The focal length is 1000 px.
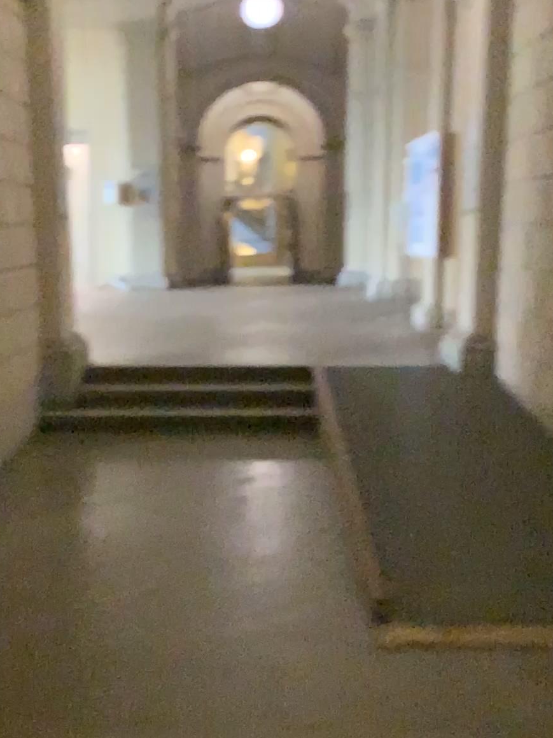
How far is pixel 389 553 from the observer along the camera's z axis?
4.40 m

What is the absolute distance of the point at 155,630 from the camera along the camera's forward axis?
3691 mm

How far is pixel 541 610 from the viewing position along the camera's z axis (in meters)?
3.84

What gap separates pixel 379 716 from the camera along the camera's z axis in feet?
10.1

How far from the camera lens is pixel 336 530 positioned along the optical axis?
485 centimetres

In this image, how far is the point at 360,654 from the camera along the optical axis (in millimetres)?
3505

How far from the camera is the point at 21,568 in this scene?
14.3 feet
